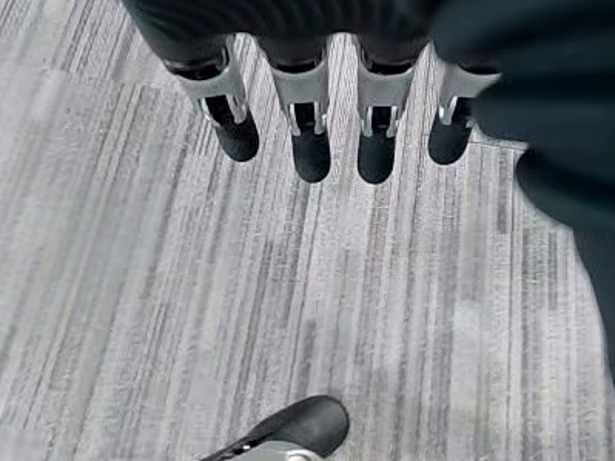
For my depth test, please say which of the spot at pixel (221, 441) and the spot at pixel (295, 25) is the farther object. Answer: The spot at pixel (221, 441).
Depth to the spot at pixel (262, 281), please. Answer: 58.6 centimetres.
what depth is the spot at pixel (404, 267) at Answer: 58.5 centimetres.
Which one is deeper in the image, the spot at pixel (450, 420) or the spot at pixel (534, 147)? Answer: The spot at pixel (450, 420).
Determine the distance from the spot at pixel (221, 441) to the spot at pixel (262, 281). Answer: 18.1 centimetres.
